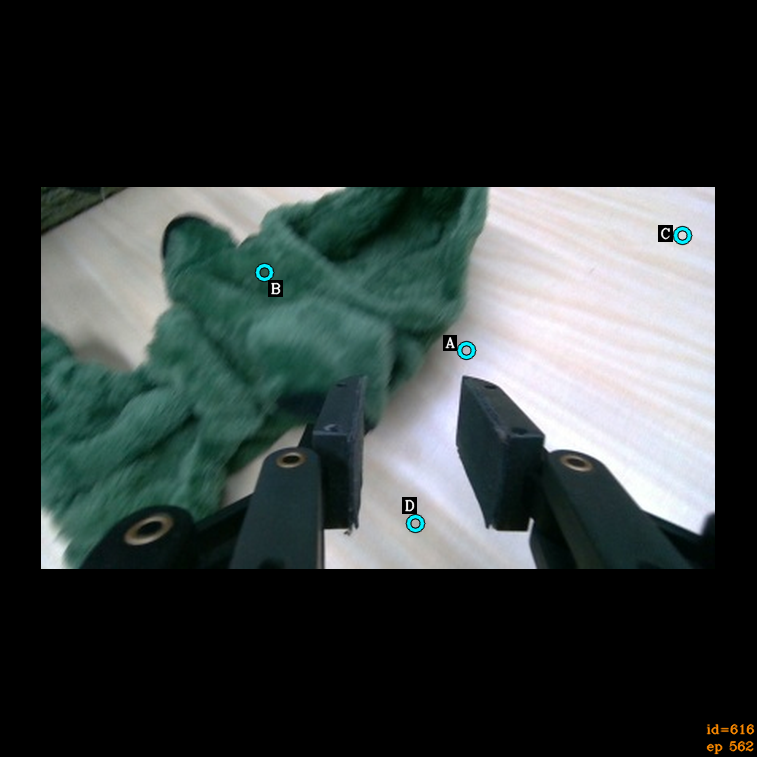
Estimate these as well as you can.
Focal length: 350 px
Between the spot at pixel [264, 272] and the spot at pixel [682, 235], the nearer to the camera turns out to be the spot at pixel [264, 272].
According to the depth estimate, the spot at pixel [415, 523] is 0.146 metres from the camera.
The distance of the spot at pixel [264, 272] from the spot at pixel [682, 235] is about 0.240 metres.
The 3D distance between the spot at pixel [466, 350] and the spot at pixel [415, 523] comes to 0.090 metres.
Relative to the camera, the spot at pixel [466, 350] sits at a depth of 0.183 metres.
